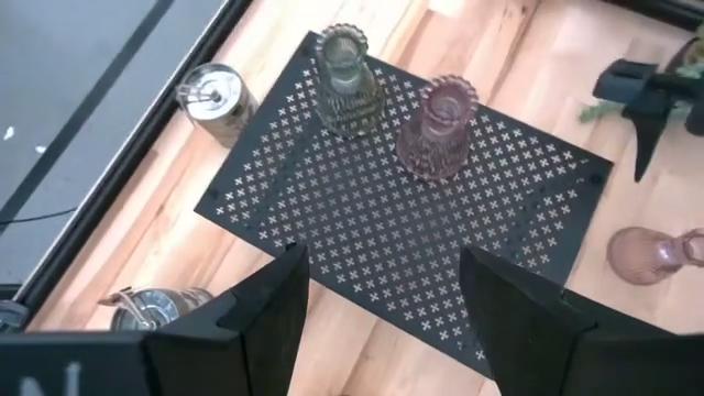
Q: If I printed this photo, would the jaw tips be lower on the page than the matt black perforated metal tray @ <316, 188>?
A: Yes.
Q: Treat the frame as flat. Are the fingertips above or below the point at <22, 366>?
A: Above.
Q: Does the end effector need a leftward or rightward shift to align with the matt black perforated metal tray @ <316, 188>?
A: Left.
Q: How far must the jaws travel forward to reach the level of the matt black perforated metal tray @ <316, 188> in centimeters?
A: Around 21.6 cm.
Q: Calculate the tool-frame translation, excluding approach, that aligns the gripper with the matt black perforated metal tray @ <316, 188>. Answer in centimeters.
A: 4.7 cm to the left and 4.5 cm down.
